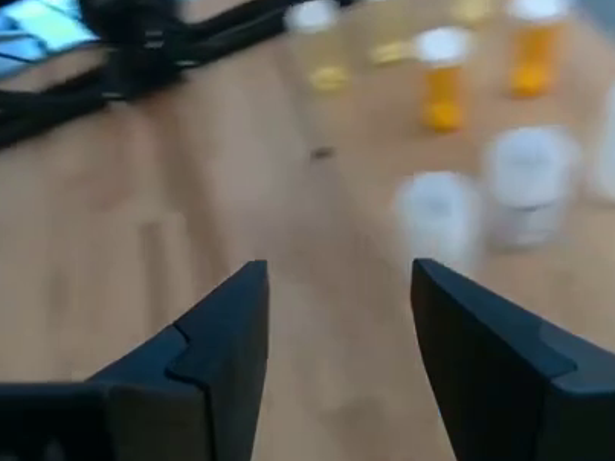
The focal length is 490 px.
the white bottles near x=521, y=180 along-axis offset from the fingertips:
0.10 m
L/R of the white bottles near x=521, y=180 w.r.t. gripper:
right
